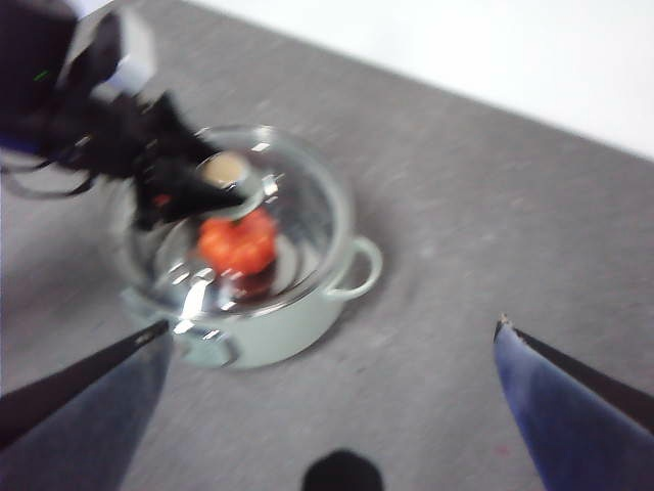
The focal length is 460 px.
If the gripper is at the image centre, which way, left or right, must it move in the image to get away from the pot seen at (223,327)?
Right

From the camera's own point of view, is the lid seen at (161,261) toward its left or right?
Left

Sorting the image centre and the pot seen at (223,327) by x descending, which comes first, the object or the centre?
The centre

